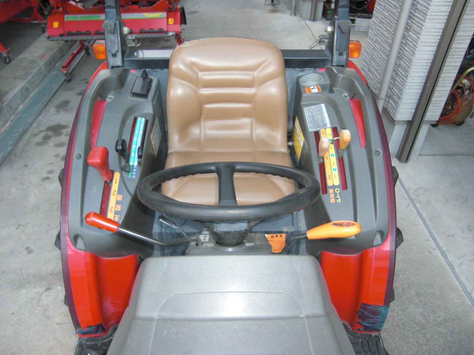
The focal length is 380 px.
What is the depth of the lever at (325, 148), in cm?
123.2
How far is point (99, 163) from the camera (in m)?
1.149
